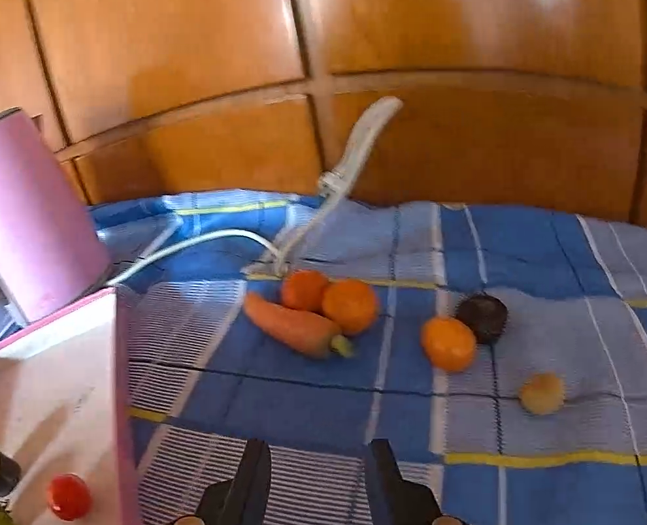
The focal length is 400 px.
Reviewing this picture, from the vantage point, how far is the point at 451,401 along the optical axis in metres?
0.227

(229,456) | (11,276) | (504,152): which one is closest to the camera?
(229,456)

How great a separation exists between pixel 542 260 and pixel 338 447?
9.95 inches

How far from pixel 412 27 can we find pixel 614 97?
0.234 metres

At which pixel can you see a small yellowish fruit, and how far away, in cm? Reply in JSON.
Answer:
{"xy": [542, 392], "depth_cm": 20.2}

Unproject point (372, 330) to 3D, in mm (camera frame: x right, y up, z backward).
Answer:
(37, -50, -292)

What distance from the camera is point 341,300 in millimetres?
282

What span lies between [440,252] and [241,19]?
13.05 inches

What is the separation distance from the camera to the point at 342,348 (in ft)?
0.842

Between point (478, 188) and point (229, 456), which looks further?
point (478, 188)

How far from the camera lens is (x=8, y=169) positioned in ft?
0.992

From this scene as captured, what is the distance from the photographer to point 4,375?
0.302m

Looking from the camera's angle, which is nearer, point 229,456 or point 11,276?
point 229,456

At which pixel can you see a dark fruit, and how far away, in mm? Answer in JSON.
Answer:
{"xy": [483, 315], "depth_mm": 262}

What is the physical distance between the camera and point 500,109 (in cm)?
38.5

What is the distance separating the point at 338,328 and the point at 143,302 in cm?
21.1

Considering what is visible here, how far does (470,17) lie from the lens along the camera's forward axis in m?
0.340

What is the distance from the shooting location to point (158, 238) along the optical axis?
486 mm

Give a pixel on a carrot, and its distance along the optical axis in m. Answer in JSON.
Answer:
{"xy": [292, 323], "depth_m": 0.277}

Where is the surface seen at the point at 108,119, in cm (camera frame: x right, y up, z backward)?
(-28.9, 21.3, -47.6)
